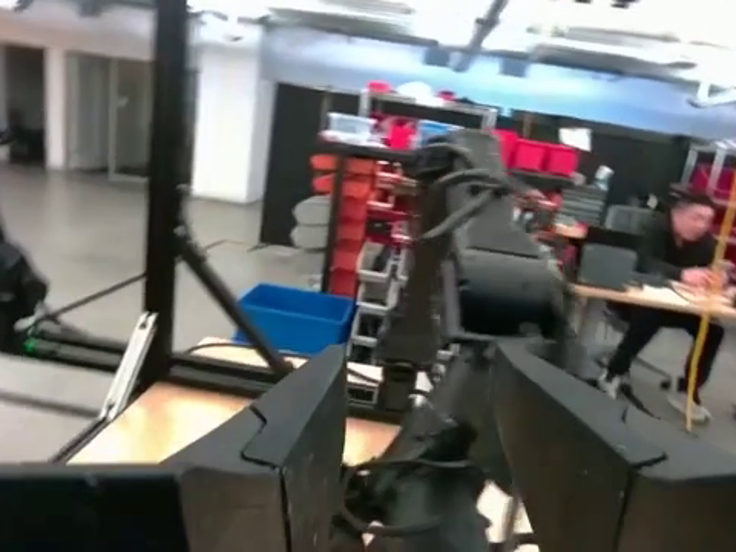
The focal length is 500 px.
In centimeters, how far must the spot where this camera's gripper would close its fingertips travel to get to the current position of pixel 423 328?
56.4

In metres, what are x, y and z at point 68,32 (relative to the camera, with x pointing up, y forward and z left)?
(2.376, 4.808, 2.932)

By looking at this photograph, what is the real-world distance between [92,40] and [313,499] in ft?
19.534

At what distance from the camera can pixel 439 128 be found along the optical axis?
2288 mm

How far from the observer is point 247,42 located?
5.148 m

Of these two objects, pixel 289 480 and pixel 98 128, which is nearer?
pixel 289 480

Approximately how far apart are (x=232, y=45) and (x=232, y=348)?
515.4cm

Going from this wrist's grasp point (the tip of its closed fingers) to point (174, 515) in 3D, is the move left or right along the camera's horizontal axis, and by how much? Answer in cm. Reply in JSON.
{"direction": "left", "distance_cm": 2.5}

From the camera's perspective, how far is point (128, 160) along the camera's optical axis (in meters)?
5.304

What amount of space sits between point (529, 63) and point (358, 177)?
303.0 centimetres

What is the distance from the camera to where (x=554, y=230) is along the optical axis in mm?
2292

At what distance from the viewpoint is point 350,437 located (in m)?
0.676

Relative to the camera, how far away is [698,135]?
4590 millimetres

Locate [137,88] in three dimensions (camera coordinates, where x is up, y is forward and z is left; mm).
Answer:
(1954, 5130, 2402)

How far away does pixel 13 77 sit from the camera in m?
4.949

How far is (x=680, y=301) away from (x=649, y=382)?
116.4 cm

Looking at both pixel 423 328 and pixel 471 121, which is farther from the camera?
pixel 471 121

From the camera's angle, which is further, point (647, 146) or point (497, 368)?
point (647, 146)

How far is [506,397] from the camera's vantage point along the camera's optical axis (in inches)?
3.73

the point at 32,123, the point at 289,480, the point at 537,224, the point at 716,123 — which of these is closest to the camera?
the point at 289,480

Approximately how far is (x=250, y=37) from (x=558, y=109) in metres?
3.222

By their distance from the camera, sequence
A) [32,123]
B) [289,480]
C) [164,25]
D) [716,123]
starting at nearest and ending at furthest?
[289,480]
[164,25]
[716,123]
[32,123]

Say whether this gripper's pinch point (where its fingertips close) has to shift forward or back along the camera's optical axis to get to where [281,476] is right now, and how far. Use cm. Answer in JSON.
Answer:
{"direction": "back", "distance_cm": 5.2}

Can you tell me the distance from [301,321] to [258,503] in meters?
2.403

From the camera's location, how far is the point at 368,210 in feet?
8.735

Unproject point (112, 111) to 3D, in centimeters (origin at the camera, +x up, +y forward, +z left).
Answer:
(173.2, 517.8, 268.3)

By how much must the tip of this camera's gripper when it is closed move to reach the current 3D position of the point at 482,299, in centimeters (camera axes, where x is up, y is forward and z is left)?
(0.4, 19.9, -6.0)
